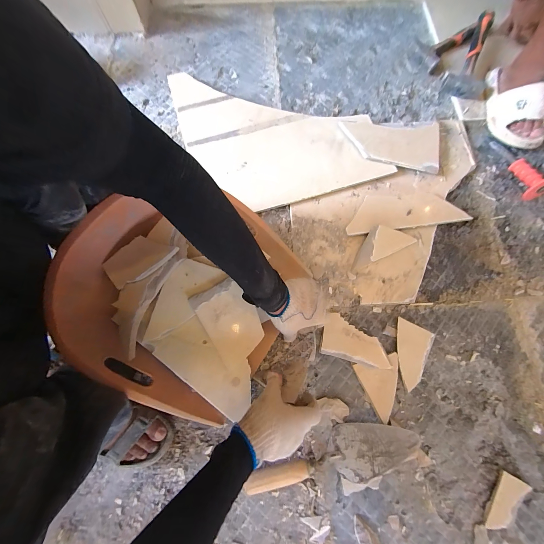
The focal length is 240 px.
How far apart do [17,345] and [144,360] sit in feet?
0.594

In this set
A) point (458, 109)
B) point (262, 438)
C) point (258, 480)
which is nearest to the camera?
point (262, 438)

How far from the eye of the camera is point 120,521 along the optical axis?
0.448 meters

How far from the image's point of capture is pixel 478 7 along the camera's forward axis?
0.821 meters

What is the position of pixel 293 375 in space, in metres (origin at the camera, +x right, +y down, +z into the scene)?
(0.043, 0.205, 0.480)

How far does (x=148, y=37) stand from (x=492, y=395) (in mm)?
1315

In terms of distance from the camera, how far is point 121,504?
456 millimetres

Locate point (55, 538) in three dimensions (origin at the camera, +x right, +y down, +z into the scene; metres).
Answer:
(-0.399, 0.490, 0.446)

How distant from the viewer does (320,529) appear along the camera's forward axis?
444mm

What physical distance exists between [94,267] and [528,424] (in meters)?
0.913

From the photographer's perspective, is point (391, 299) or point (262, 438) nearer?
point (262, 438)

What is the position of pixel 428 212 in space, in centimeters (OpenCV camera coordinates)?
(37.9, -14.3, 58.6)

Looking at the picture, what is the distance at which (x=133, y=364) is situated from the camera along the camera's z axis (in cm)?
45.5

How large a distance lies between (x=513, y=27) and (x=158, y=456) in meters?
1.436

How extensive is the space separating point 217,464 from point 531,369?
0.661 meters

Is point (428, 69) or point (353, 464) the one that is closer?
point (353, 464)

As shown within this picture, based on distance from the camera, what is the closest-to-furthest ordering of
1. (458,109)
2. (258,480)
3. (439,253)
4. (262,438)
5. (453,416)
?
(262,438)
(258,480)
(453,416)
(439,253)
(458,109)

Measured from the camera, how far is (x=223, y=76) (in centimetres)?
71.8

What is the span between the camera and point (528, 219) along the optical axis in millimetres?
615

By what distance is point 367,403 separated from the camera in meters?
0.501

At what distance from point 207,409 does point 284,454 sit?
0.549 ft

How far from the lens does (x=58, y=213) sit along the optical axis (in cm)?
32.0

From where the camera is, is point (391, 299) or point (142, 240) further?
point (391, 299)
